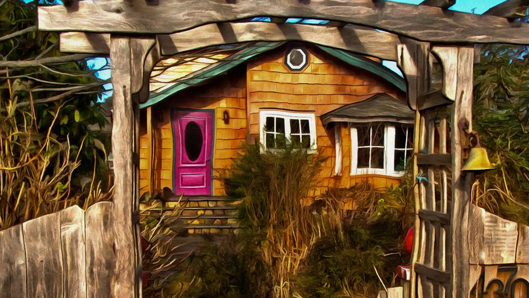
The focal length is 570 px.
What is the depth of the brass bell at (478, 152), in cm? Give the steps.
Edge pixels: (476, 131), (476, 173)
Physical size: about 20.9 cm
Apparent size = 173 - 131 = 42 px
Depth = focal length * physical size / apparent size = 570 * 20.9 / 42 = 283.6 cm
